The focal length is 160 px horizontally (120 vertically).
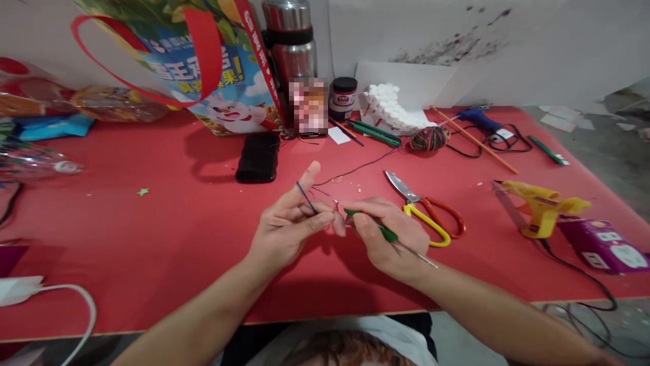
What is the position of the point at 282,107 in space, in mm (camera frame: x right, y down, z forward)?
(-101, -228, 356)

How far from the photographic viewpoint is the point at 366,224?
153mm

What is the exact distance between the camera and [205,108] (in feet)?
0.944

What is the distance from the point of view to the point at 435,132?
32.8 centimetres

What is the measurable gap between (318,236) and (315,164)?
0.623ft

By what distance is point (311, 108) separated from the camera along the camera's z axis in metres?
0.373

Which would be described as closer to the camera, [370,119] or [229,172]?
[229,172]

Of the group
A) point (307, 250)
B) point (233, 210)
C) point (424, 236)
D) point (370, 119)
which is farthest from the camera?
point (370, 119)

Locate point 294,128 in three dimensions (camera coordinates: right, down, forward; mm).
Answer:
(-78, -170, 367)

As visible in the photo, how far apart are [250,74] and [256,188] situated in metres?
0.253

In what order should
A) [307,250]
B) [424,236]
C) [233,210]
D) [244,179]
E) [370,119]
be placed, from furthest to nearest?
[370,119], [244,179], [233,210], [307,250], [424,236]

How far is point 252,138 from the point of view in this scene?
15.06 inches

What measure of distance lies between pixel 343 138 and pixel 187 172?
37.1 cm

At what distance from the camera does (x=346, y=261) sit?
0.860 ft

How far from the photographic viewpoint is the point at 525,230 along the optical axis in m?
0.292

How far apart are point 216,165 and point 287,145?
0.557 ft

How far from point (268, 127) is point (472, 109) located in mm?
540

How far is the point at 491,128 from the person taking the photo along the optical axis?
1.317 feet

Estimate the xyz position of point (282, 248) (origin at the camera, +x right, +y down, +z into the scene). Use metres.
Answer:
(-0.044, 0.082, 0.153)

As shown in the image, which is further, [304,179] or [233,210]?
[233,210]

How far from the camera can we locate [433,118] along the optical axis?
43.9 centimetres

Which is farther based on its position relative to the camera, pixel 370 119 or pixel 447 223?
pixel 370 119

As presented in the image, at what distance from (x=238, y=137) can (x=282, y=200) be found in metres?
0.342
